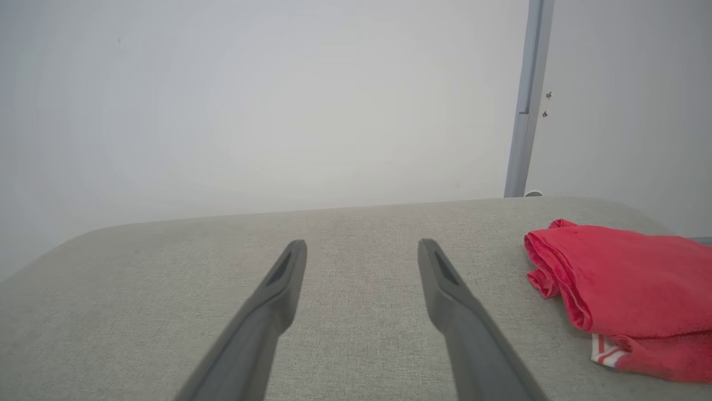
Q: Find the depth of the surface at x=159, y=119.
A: Approx. 63 cm.
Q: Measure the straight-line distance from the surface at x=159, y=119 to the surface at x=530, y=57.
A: Approx. 81 cm.
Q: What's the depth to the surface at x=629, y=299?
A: Approx. 21 cm.
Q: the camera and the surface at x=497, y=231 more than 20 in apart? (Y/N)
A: N.
